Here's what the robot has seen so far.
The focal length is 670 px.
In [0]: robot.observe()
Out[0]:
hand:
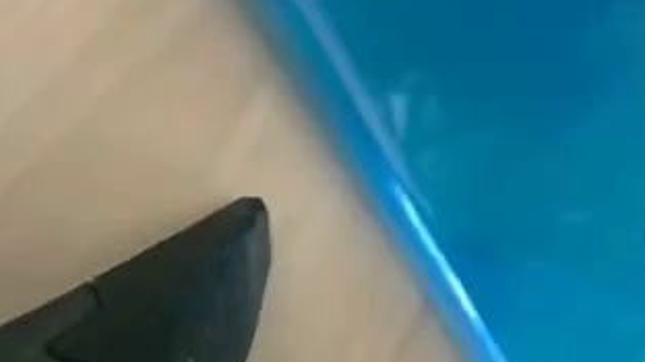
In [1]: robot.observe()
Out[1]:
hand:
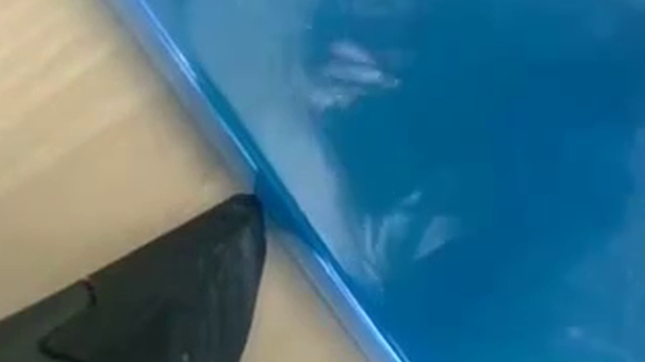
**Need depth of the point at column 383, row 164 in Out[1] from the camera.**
Estimated at 4.4 inches.

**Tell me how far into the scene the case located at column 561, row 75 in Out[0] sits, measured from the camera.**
Looks like 5.2 inches.

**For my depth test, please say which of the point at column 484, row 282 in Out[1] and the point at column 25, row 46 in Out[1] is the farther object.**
That's the point at column 484, row 282 in Out[1].

